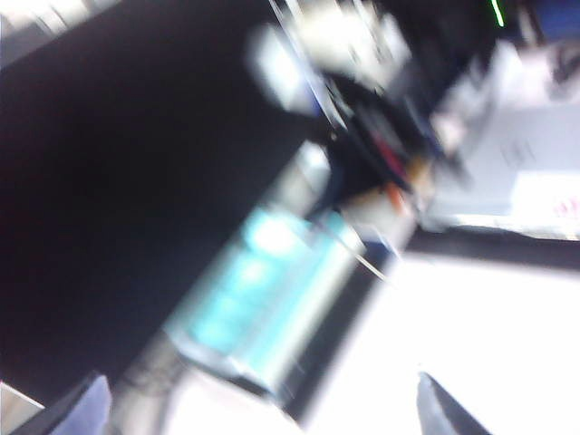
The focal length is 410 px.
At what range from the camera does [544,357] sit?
44.0 centimetres

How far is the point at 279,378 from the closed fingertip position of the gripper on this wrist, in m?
0.448

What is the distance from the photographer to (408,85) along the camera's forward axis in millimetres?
270

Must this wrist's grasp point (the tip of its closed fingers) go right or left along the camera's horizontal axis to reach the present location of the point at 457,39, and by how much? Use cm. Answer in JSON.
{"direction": "right", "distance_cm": 11.4}

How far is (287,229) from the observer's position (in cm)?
65.3

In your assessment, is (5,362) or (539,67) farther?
(539,67)

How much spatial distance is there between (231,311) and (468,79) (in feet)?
1.373

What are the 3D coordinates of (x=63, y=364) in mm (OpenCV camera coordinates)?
(-218, 136, 385)

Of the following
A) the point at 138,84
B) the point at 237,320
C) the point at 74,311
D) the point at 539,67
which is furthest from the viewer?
the point at 539,67

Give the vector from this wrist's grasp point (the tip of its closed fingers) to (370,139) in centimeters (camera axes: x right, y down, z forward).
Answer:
(5.6, -8.9, 17.1)

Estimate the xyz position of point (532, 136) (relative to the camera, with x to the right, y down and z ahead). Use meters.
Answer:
(0.385, -0.135, 0.679)

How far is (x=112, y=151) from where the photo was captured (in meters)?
0.409

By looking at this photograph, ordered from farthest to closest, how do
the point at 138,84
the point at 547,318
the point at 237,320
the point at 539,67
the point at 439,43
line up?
the point at 539,67 → the point at 237,320 → the point at 547,318 → the point at 138,84 → the point at 439,43

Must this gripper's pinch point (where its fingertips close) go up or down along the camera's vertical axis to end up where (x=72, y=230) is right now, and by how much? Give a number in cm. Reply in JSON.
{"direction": "up", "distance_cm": 2.7}

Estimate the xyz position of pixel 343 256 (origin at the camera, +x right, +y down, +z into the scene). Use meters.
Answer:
(0.067, 0.055, 0.607)

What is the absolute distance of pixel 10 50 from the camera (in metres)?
0.366

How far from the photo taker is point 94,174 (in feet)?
1.301

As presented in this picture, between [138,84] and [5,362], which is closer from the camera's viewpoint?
[5,362]

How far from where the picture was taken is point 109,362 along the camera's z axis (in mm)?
417

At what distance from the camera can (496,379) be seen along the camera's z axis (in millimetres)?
446

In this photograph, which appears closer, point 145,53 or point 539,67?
point 145,53

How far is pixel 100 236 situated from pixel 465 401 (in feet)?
1.360

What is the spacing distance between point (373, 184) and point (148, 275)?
0.278 metres

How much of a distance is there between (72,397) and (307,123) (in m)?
0.587

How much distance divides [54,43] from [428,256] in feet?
1.731

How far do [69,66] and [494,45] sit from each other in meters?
0.359

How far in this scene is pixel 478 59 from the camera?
0.923 ft
